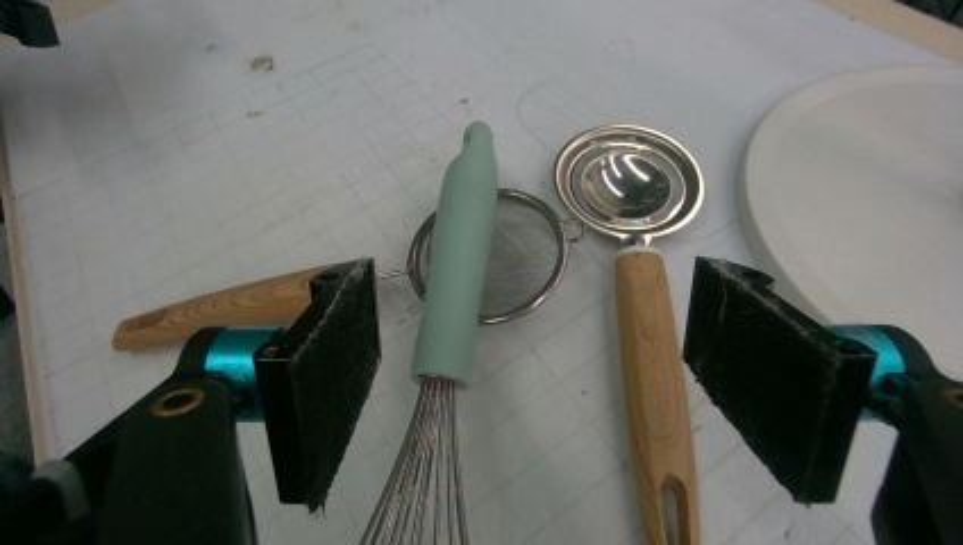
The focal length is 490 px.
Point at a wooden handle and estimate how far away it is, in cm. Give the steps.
Position in the image: (657, 405)
Opposite edges: (624, 401), (685, 393)
Size in pixels = √((685 − 624)² + (401 − 393)²) = 62 px
Real size ≈ 2.2 cm
Depth = focal length × real size / size in pixels = 490 × 2.2 / 62 = 17.4 cm
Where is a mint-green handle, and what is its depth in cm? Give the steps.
Position in the image: (469, 187)
Opposite edges: (430, 248), (486, 256)
Size in pixels = √((486 − 430)² + (256 − 248)²) = 57 px
Real size ≈ 2.2 cm
Depth = focal length × real size / size in pixels = 490 × 2.2 / 57 = 18.9 cm
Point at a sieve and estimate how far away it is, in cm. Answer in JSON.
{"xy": [627, 171], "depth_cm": 24.5}
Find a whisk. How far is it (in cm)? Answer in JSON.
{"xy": [419, 512], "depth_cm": 17.8}
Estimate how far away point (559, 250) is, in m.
0.207
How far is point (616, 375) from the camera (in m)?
0.200
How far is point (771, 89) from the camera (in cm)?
28.4
